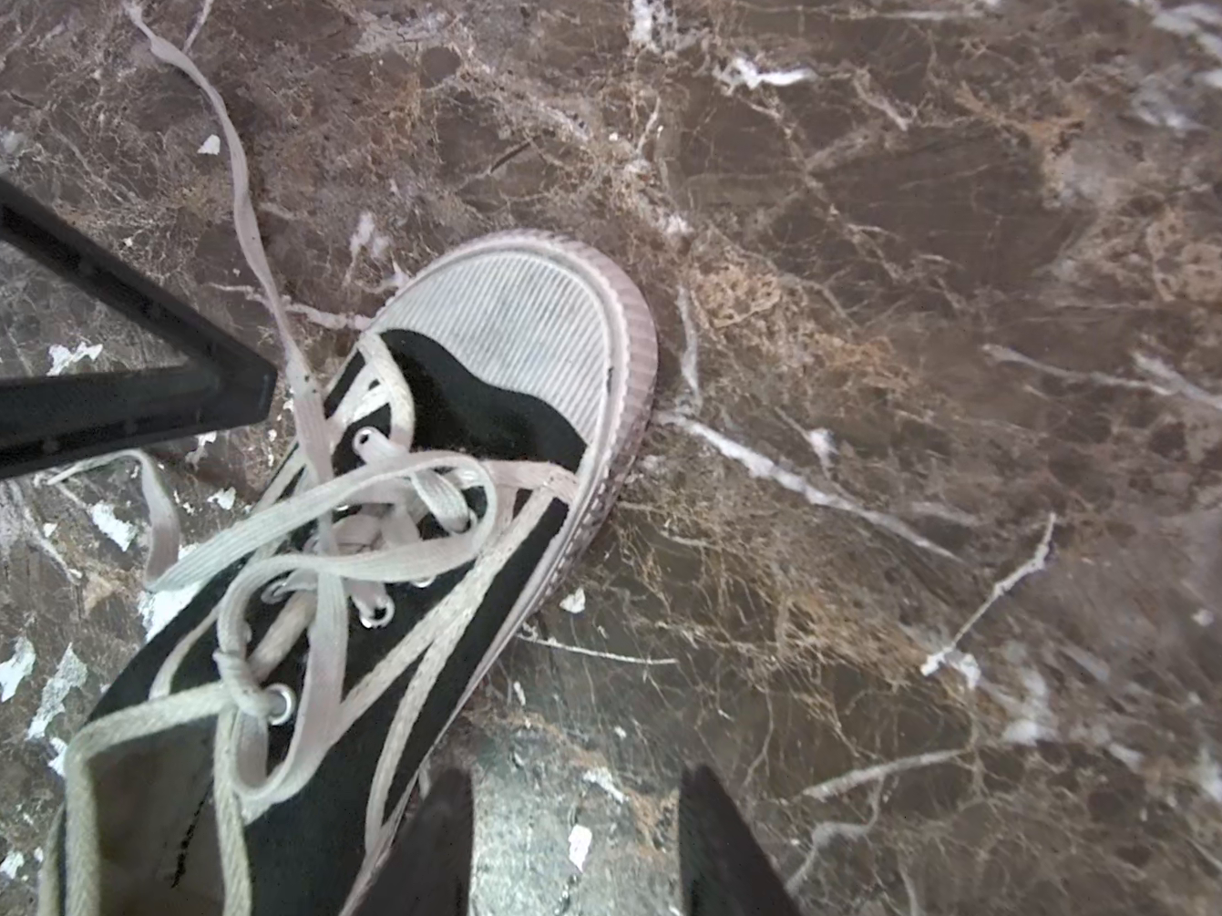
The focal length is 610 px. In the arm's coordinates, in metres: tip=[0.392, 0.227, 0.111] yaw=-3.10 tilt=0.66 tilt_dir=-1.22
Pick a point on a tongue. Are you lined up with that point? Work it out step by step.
Tongue: at (364, 513)
Spot straight below the gripper: (640, 679)
Error right in the image ~ -0.068 m
Error up in the image ~ 0.046 m
Image right, in the arm's axes = (cos(yaw), sin(yaw)) = (cos(-3.10), sin(-3.10)) = (-0.999, -0.042)
Image up, in the arm's axes = (-sin(yaw), cos(yaw)) = (0.042, -0.999)
Move = error right * image right + error up * image up = -0.068 * (-0.999, -0.042) + 0.046 * (0.042, -0.999) = (0.070, -0.043) m
New position = tip + move = (0.392, 0.227) + (0.070, -0.043) = (0.462, 0.184) m
Distance to move = sqrt(0.070**2 + (-0.043)**2) = 0.082 m
Lined up (within 0.02 m)? 0.082 >= 0.02, so no
